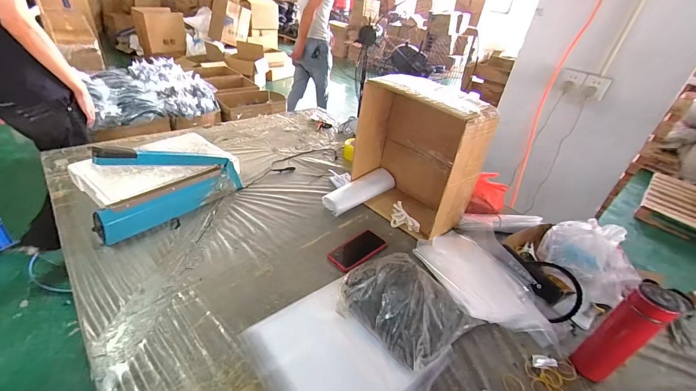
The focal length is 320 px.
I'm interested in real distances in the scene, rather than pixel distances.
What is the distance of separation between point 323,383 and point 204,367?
0.726 ft

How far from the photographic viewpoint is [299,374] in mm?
584

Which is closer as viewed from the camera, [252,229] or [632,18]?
[252,229]

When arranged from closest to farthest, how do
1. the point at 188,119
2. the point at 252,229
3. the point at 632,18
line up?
the point at 252,229, the point at 632,18, the point at 188,119

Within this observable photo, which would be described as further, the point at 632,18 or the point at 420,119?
the point at 632,18

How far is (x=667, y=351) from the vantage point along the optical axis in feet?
2.318

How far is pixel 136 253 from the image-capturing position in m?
0.786

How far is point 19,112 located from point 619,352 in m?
1.848

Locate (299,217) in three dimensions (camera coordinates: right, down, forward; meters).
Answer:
(-0.153, 0.067, 0.984)

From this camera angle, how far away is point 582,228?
2.686ft

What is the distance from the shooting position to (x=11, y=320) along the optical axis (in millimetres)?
1392

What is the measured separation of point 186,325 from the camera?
0.643 meters

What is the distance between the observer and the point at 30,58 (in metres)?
1.032

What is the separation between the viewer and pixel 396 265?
0.763m

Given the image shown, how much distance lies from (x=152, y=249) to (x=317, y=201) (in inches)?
19.21

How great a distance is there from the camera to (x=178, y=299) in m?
0.693

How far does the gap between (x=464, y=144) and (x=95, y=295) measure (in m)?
0.893

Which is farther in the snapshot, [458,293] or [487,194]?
[487,194]

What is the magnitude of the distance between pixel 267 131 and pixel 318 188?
481 millimetres

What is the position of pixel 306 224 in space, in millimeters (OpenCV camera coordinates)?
(-124, 88, 953)

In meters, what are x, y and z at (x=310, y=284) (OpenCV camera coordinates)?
(-0.091, 0.214, 0.762)

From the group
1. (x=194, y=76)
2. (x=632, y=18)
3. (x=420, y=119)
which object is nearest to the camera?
(x=420, y=119)

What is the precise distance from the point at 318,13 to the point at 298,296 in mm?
2419
